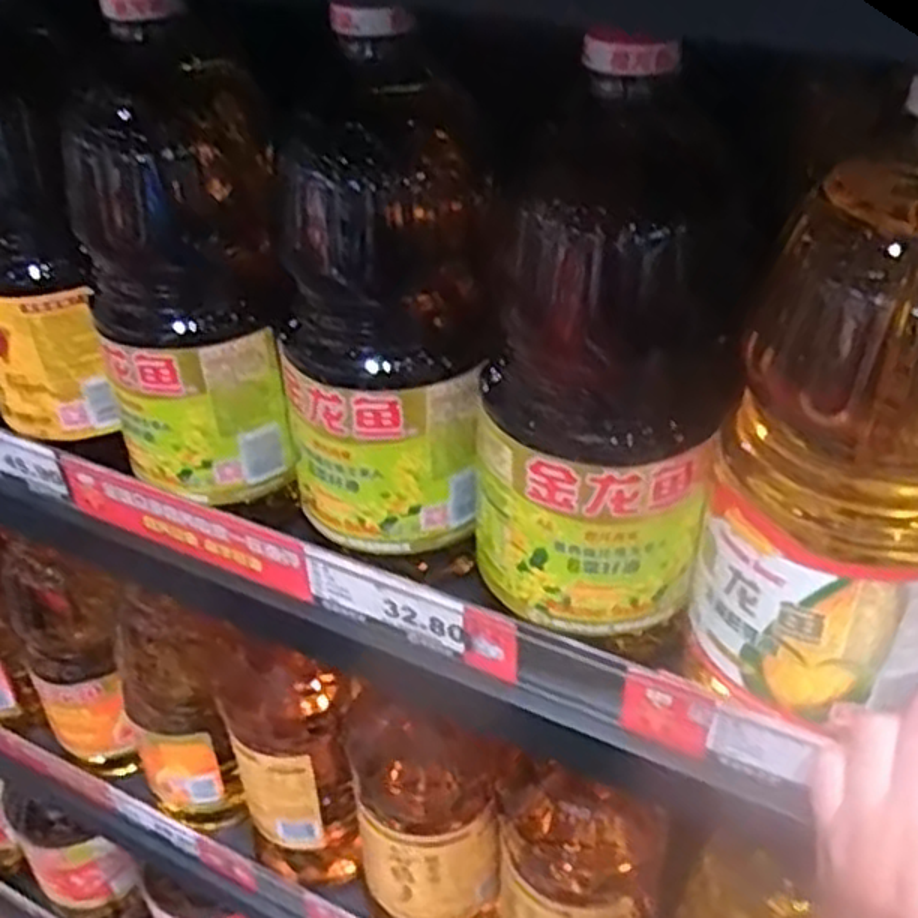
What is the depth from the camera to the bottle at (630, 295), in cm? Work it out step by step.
Opposite edges: (661, 42), (573, 633)
True size parallel to the image plane ≈ 24.7 cm
Size in the image = √((661 − 573)² + (633 − 42)²) = 598 px
Focal length ≈ 970 px
Distance from the camera = focal length × true size ÷ size in the image = 970 × 24.7 ÷ 598 = 40.1 cm
